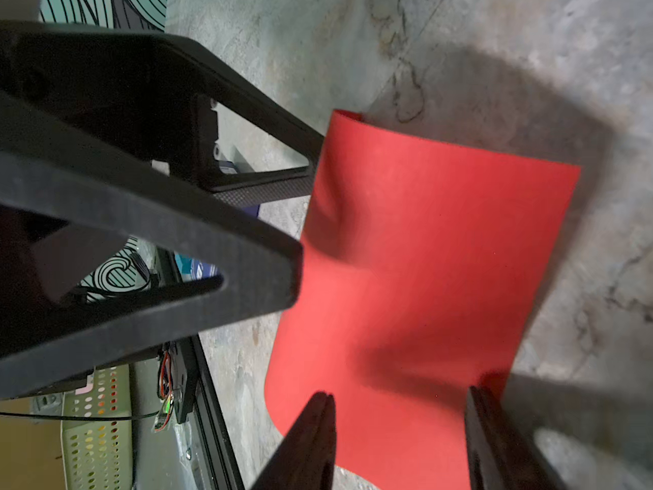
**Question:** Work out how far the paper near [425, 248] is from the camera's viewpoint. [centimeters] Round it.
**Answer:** 9 centimeters.

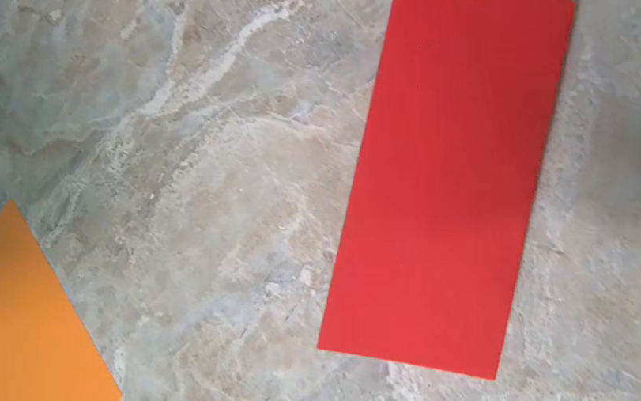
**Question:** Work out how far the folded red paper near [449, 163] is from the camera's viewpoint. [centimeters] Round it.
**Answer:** 16 centimeters.

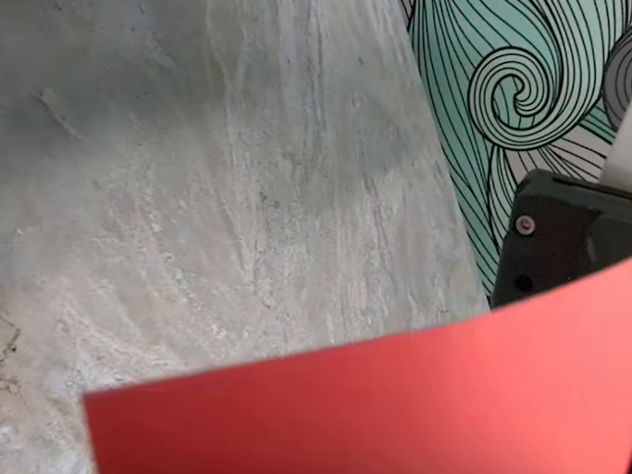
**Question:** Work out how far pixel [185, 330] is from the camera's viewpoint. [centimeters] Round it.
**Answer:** 33 centimeters.

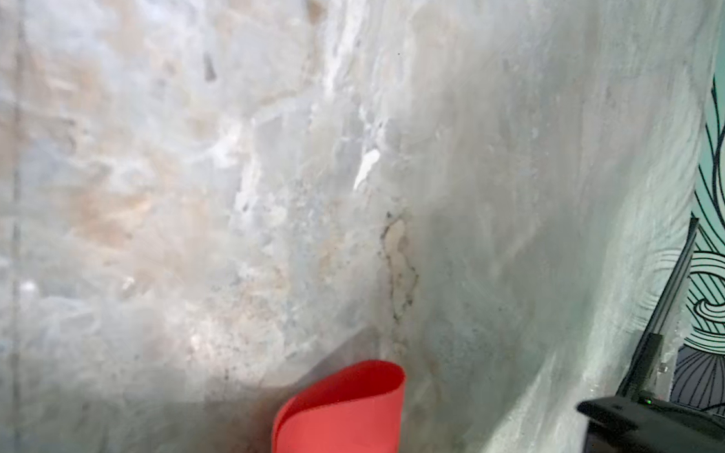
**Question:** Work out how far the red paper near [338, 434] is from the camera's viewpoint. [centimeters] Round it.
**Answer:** 10 centimeters.

